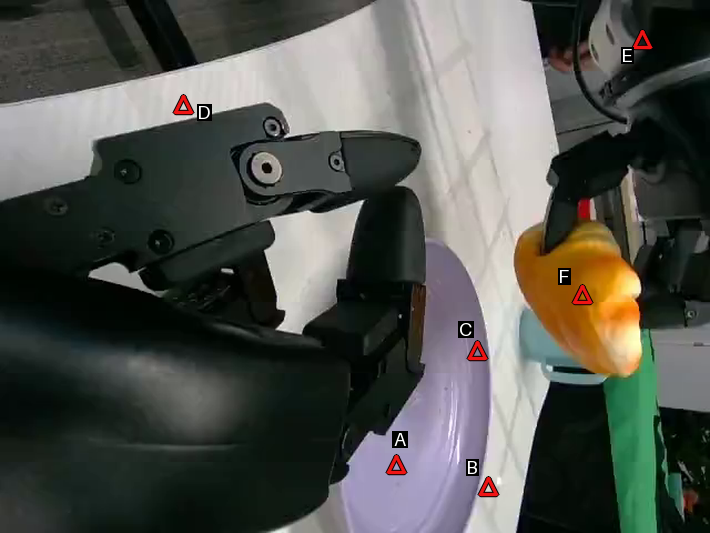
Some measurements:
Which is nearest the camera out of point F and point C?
Point F.

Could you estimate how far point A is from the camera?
Around 12 inches.

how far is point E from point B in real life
Around 16 inches.

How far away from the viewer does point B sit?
Around 18 inches.

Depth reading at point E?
Around 9 inches.

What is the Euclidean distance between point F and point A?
Around 7 inches.

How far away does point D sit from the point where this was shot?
Around 8 inches.

